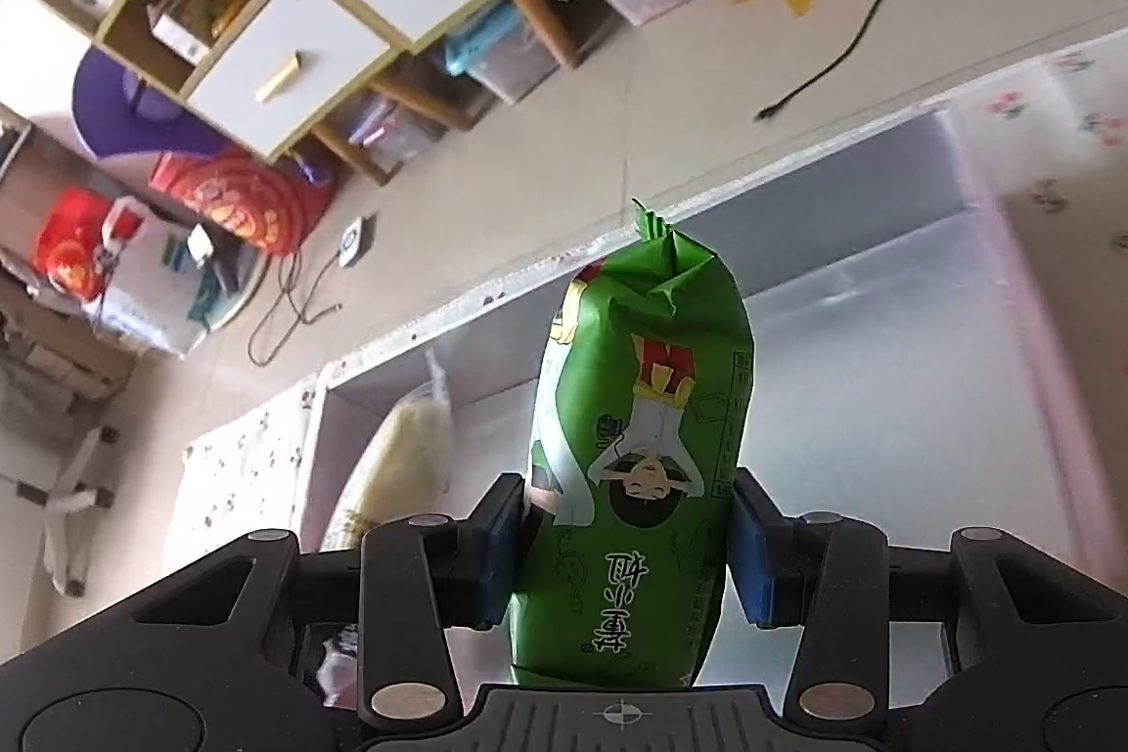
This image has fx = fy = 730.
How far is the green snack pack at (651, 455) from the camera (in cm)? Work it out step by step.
Real size: about 3.3 cm
Opposite edges: (531, 438), (735, 468)
Size in the image = sqrt((735 - 531)^2 + (468 - 438)^2) = 206 px
Distance from the camera = focal length * real size / size in the image = 730 * 3.3 / 206 = 11.7 cm
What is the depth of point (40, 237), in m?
1.326
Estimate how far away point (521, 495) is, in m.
0.119
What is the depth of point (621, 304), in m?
0.117
